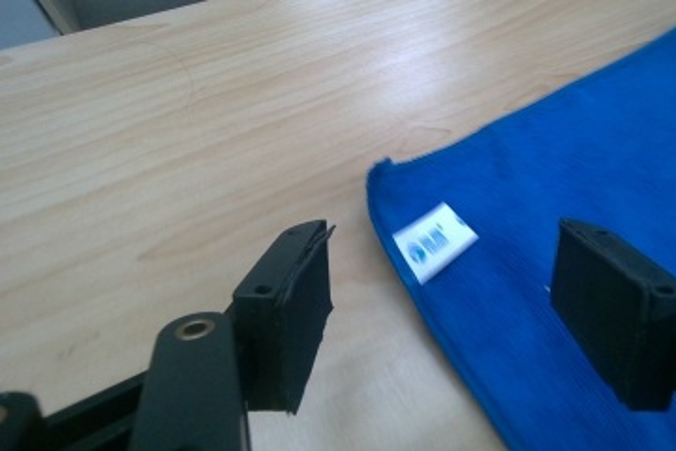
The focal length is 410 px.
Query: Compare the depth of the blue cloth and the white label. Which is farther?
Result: blue cloth
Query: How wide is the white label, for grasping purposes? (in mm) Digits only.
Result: 31
